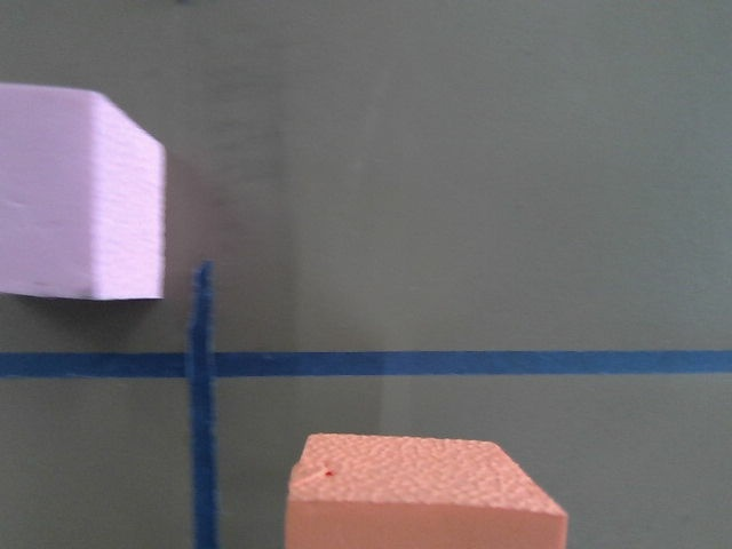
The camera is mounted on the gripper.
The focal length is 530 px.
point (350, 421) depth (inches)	8.6
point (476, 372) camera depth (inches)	8.8
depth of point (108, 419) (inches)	8.3
